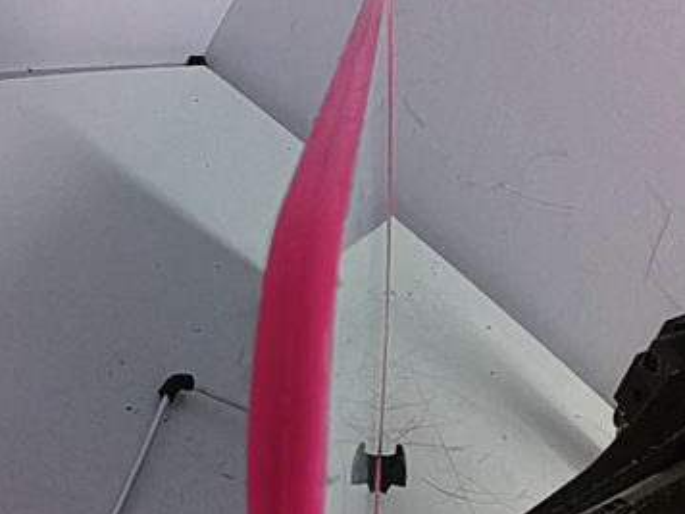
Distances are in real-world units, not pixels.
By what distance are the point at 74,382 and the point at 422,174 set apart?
55.0cm

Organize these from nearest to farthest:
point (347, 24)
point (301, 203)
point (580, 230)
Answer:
point (301, 203), point (580, 230), point (347, 24)

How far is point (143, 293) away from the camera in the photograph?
1.490ft

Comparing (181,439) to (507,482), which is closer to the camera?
(181,439)

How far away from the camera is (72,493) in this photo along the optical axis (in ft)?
0.996

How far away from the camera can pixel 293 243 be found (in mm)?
61

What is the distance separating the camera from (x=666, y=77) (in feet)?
2.168

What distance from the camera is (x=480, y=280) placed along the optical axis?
0.810m

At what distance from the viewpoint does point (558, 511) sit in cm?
18.5

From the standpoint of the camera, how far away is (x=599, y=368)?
767 mm

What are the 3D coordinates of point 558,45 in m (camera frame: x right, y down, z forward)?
(0.251, -0.246, 0.707)

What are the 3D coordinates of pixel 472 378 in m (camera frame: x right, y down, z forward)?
(0.124, 0.115, 0.611)

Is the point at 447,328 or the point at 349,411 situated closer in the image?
the point at 349,411

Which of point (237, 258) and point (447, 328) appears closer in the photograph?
point (237, 258)

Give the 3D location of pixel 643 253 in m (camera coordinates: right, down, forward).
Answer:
(0.354, -0.006, 0.716)

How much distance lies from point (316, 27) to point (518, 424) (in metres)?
0.557

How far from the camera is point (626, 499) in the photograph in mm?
184

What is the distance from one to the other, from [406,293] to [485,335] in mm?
104

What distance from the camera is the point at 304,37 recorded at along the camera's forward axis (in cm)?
84.2

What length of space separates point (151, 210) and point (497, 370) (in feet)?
1.226

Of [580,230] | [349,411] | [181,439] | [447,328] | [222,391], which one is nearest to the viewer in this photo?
[181,439]

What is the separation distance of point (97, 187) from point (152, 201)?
0.051 metres

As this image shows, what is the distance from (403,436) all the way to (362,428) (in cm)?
3.9
